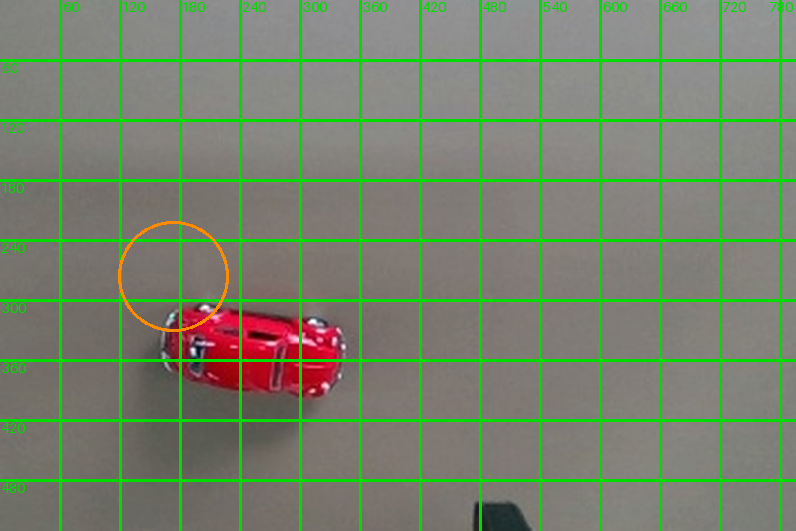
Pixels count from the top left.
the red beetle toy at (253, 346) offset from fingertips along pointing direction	34.4cm
